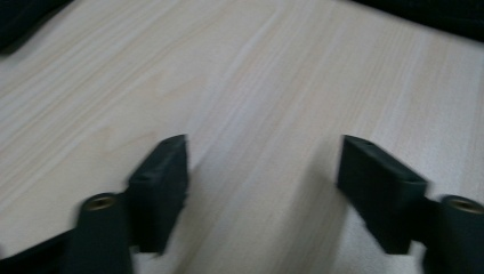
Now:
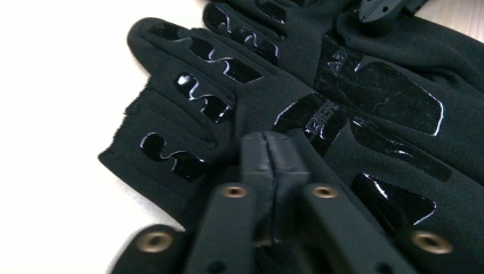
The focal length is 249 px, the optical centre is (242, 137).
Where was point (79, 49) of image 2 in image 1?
out of view
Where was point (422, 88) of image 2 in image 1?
out of view
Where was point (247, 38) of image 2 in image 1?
out of view
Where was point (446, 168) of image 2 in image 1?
out of view
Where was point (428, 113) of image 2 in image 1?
out of view
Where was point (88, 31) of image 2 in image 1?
out of view
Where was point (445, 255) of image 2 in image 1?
on the gripper
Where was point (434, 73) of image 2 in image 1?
out of view
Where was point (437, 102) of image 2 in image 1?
out of view
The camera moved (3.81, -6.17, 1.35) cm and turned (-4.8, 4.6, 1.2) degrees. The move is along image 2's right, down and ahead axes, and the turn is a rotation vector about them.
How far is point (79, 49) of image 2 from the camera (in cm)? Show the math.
Match in image 1: out of view, so can't triangulate
Depth by eye ≈ 14.5 cm
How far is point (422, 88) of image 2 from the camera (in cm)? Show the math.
Match in image 1: out of view, so can't triangulate
Depth by eye ≈ 12.7 cm
